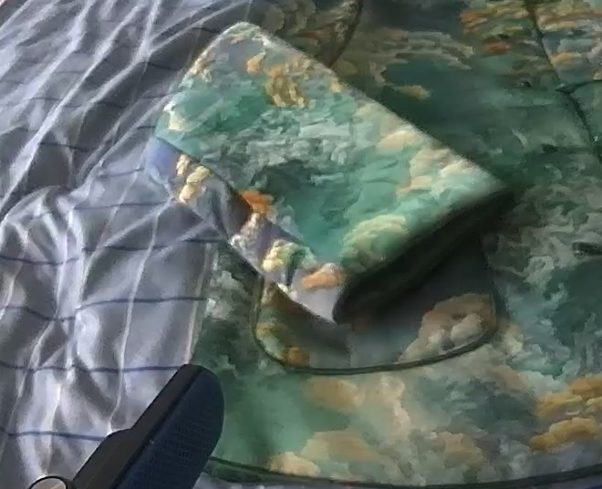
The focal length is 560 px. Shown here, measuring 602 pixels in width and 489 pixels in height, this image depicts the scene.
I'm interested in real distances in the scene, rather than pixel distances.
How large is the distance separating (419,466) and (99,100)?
482 millimetres

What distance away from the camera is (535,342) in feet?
0.93

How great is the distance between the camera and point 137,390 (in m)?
0.35

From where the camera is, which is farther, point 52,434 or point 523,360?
point 52,434

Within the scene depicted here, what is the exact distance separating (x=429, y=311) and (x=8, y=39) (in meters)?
0.85

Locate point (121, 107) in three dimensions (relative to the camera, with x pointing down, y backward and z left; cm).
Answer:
(-14.0, -56.9, 19.8)

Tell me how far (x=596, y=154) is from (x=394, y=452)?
25.6 centimetres

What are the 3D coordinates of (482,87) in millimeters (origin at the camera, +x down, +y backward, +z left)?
(-134, -444, -150)

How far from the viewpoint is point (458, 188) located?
327 mm

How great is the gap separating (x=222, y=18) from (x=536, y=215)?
0.45 m

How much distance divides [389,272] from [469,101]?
19.7cm

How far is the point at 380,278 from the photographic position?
0.31 meters

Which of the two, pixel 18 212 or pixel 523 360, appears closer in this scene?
pixel 523 360

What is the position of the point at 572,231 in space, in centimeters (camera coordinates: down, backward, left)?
(-0.7, -32.2, -16.9)

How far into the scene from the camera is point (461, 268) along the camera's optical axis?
325 millimetres

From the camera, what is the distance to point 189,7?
720mm

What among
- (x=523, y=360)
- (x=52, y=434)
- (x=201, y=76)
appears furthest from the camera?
(x=201, y=76)

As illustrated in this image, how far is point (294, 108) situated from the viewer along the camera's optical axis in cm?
41.0

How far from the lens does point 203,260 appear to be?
0.41m

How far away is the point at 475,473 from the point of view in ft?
0.83

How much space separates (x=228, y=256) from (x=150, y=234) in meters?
0.10

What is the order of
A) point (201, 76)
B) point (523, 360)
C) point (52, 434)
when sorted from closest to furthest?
point (523, 360) < point (52, 434) < point (201, 76)

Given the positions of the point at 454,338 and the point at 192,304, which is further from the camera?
the point at 192,304
